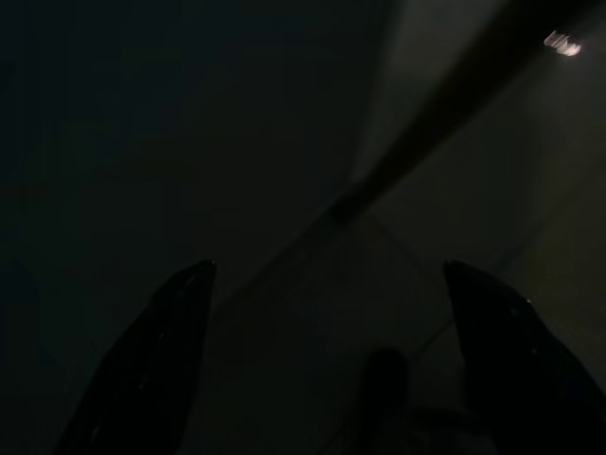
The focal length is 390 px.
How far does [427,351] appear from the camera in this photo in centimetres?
62.9

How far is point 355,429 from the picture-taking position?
0.61 m

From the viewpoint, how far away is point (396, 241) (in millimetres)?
681

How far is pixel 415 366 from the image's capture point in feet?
2.05

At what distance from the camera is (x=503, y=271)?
2.166 ft

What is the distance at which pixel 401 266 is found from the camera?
2.200ft

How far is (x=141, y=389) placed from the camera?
0.07 m

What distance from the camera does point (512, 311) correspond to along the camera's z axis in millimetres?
80

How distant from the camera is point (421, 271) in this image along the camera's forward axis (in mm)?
666
